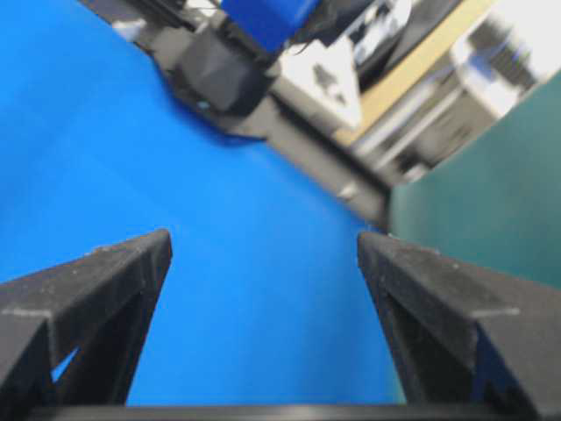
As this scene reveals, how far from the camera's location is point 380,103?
2.84 meters

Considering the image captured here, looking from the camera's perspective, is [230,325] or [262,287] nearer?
[230,325]

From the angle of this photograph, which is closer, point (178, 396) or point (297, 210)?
point (178, 396)

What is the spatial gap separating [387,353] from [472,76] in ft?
7.19

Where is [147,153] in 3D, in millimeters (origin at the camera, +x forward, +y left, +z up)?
(629, 143, 72)

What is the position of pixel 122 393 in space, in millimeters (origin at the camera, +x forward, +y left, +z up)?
(127, 34, -39)

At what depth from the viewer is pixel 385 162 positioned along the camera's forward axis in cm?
270.0

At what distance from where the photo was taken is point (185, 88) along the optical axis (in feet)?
2.39

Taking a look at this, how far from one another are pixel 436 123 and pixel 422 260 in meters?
3.59

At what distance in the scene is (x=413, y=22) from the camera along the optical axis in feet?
8.86

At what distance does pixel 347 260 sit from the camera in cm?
77.5

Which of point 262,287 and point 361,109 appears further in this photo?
point 361,109

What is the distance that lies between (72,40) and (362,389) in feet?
1.70

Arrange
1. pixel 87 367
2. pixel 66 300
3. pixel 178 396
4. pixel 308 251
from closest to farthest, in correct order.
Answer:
pixel 66 300 < pixel 87 367 < pixel 178 396 < pixel 308 251

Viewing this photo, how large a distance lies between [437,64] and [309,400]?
8.126 ft

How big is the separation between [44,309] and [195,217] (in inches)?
20.78

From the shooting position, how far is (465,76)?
256.6 cm

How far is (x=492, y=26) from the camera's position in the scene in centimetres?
269.8

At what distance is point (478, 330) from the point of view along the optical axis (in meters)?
0.09

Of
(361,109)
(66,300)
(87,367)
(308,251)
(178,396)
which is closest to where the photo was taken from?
(66,300)

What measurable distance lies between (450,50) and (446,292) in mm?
2836

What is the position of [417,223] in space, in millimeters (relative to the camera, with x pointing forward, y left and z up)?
(889, -219, -8)

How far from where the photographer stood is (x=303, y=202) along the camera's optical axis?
788 mm
